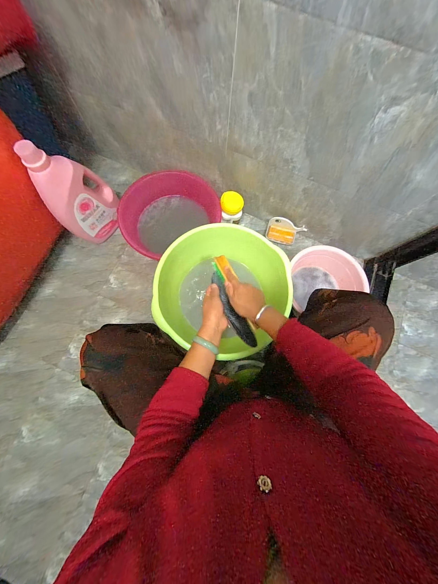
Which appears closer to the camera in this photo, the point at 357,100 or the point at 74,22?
the point at 357,100

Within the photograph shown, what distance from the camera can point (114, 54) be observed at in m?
0.542

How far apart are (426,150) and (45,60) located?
3.748ft

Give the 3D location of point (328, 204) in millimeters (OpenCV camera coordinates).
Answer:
(384, -305, 690)

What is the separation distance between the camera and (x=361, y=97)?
41.6cm

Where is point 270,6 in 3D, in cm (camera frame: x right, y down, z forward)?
(9.4, -51.8, 35.7)

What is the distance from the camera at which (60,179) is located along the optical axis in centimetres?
57.9

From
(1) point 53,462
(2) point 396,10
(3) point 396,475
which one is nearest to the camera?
(3) point 396,475

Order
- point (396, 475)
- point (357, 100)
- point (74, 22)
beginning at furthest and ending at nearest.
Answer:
1. point (74, 22)
2. point (357, 100)
3. point (396, 475)

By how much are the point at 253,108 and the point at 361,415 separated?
2.291ft

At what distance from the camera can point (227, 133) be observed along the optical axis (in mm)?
598

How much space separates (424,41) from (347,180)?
0.274 m

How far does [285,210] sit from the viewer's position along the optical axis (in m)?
0.797

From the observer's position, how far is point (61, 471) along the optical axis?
66.5 centimetres

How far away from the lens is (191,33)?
0.435 meters

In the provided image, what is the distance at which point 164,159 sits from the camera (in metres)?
0.805

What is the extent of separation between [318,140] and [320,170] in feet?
0.295

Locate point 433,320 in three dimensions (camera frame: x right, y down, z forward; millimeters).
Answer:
(892, 120, 820)

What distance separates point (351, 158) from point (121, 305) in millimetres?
870

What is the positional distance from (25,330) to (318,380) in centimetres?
96.6

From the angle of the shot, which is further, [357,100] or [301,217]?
[301,217]

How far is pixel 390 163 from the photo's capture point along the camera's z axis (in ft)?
1.653
